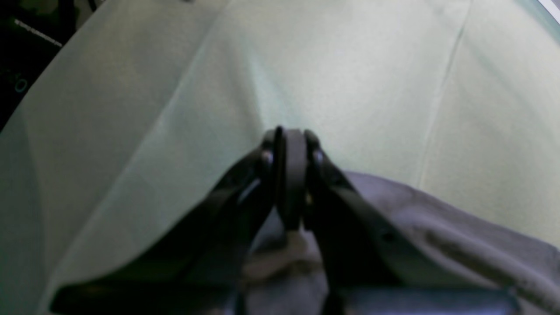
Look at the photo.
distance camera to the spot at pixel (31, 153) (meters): 0.184
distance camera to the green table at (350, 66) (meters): 0.251
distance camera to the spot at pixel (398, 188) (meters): 0.220
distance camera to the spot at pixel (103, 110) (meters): 0.200
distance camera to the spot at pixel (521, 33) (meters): 0.310
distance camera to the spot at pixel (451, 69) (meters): 0.273
